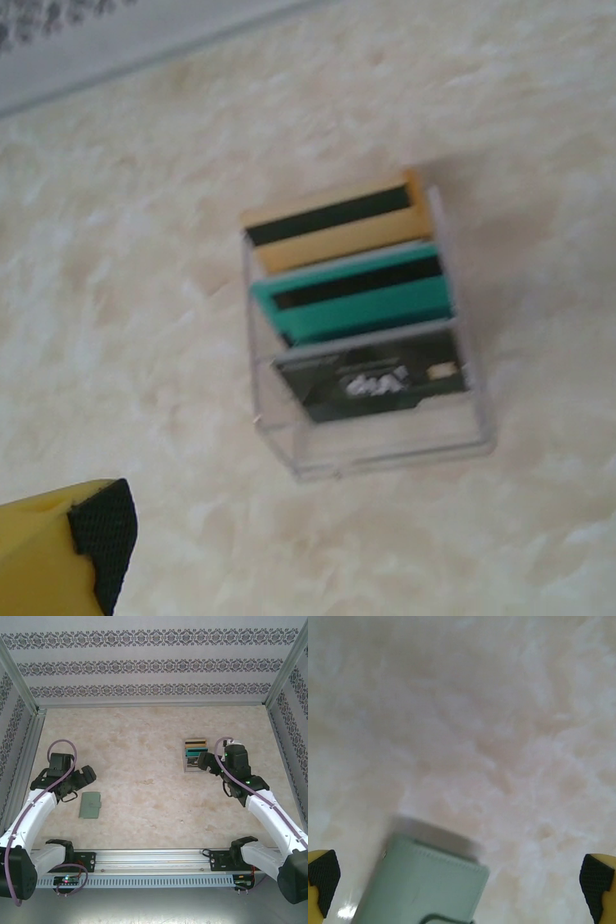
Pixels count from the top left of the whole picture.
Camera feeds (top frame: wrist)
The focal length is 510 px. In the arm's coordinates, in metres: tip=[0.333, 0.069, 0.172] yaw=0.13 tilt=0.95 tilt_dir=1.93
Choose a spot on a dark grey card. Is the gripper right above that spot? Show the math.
Dark grey card: at (377, 375)
Where the gripper would land: (484, 540)
Offset right in the picture ≈ -0.039 m
Offset up in the picture ≈ 0.071 m
Picture right, in the arm's axes = (cos(yaw), sin(yaw)) = (cos(0.13), sin(0.13)) = (0.992, 0.130)
Picture up, in the arm's axes = (-sin(yaw), cos(yaw)) = (-0.130, 0.992)
Move = offset right × picture right + offset up × picture up = -0.039 × (0.992, 0.130) + 0.071 × (-0.130, 0.992) = (-0.048, 0.065) m
New position = tip + move = (0.333, 0.069) + (-0.048, 0.065) = (0.285, 0.134) m
Distance to move = √((-0.048)² + 0.065²) = 0.081 m
Lined up (within 0.02 m)? 0.081 ≥ 0.02, so no
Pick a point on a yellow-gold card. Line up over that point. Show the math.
Yellow-gold card: at (338, 221)
Where the gripper would land: (484, 540)
Offset right in the picture ≈ -0.047 m
Offset up in the picture ≈ 0.139 m
Picture right, in the arm's axes = (cos(yaw), sin(yaw)) = (cos(0.13), sin(0.13)) = (0.992, 0.130)
Picture up, in the arm's axes = (-sin(yaw), cos(yaw)) = (-0.130, 0.992)
Move = offset right × picture right + offset up × picture up = -0.047 × (0.992, 0.130) + 0.139 × (-0.130, 0.992) = (-0.065, 0.132) m
New position = tip + move = (0.333, 0.069) + (-0.065, 0.132) = (0.268, 0.201) m
Distance to move = √((-0.065)² + 0.132²) = 0.147 m
Already lined up (within 0.02 m)? 0.147 ≥ 0.02, so no
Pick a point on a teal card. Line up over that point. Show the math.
Teal card: at (357, 293)
Where the gripper would land: (484, 540)
Offset right in the picture ≈ -0.043 m
Offset up in the picture ≈ 0.106 m
Picture right, in the arm's axes = (cos(yaw), sin(yaw)) = (cos(0.13), sin(0.13)) = (0.992, 0.130)
Picture up, in the arm's axes = (-sin(yaw), cos(yaw)) = (-0.130, 0.992)
Move = offset right × picture right + offset up × picture up = -0.043 × (0.992, 0.130) + 0.106 × (-0.130, 0.992) = (-0.056, 0.100) m
New position = tip + move = (0.333, 0.069) + (-0.056, 0.100) = (0.277, 0.169) m
Distance to move = √((-0.056)² + 0.100²) = 0.115 m
Already lined up (within 0.02 m)? 0.115 ≥ 0.02, so no
